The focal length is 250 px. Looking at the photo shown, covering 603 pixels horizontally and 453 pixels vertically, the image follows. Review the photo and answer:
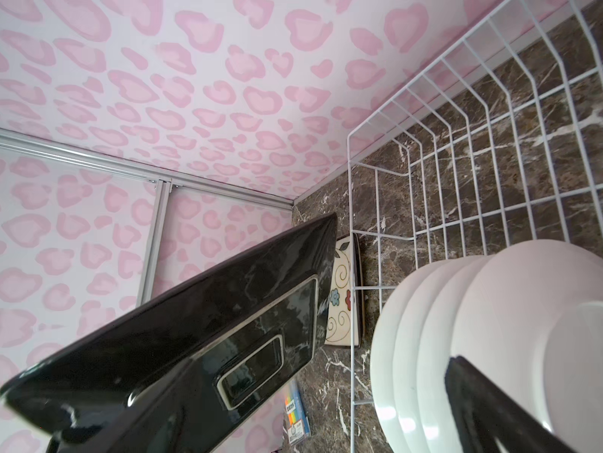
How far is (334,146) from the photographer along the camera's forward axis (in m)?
0.606

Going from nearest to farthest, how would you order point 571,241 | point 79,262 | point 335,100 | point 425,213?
point 571,241 < point 425,213 < point 335,100 < point 79,262

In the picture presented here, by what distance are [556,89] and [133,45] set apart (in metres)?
0.570

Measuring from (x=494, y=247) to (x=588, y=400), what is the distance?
19.4 centimetres

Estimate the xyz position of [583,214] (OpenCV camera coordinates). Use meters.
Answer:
(0.288, -0.011, 0.234)

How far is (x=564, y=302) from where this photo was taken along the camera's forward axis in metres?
0.151

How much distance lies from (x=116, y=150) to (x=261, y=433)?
83.9 centimetres

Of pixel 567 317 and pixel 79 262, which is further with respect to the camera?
pixel 79 262

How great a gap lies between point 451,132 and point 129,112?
61.7 cm

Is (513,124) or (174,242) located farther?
(174,242)

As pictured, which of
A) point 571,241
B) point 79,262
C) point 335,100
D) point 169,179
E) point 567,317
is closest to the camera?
point 567,317

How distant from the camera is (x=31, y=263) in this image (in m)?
0.624

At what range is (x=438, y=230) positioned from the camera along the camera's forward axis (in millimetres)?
379

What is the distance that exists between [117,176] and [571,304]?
902 millimetres

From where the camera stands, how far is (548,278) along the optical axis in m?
0.157

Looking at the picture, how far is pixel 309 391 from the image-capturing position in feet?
2.074

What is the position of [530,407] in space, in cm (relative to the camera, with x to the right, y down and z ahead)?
(13.7, 10.1, 14.0)

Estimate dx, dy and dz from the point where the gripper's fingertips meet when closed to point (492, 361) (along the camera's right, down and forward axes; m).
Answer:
(0.113, 0.028, 0.054)

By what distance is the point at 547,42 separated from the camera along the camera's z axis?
0.282 metres

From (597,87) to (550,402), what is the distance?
30.1 centimetres

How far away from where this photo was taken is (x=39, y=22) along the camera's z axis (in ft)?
1.292

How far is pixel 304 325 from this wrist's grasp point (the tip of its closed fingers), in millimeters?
121

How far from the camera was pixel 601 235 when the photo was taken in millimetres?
221

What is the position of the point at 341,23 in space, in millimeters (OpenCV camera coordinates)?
(56, -259, 342)

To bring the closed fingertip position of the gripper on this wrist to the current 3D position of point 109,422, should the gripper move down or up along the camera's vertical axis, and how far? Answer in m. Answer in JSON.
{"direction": "down", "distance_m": 0.052}

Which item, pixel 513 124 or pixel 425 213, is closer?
pixel 513 124

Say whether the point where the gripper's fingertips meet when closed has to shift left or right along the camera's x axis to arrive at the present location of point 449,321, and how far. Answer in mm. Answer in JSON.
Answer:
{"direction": "right", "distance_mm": 100}
